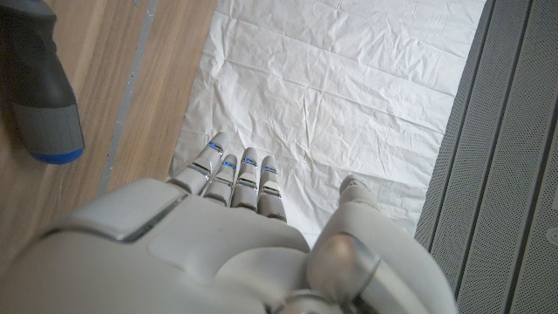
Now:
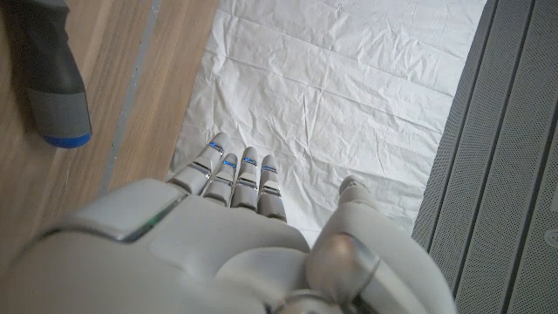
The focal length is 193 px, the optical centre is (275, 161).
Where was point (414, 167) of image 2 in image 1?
[416, 168]
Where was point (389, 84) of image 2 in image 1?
[390, 84]
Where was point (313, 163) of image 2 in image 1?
[314, 166]
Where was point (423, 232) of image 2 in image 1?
[424, 232]
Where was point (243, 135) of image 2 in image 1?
[243, 139]
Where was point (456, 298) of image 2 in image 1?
[458, 298]
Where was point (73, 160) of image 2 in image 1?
[66, 175]
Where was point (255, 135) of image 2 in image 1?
[255, 139]
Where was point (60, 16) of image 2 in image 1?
[47, 25]
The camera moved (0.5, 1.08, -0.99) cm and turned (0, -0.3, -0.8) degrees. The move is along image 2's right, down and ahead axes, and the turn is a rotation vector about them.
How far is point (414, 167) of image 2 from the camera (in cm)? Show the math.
Same point in image 1: (416, 168)
Lens distortion: small
Without the rotation = (416, 168) rotated by (0, 0.3, 0.8) degrees = (417, 170)
Shift in x = 417 - 414 = 3 px, too small to triangulate
Depth ≈ 67.4 cm
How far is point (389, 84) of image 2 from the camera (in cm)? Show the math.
Same point in image 1: (390, 84)
Lens distortion: small, but non-square pixels can throw off triangulation
Depth ≈ 63.6 cm
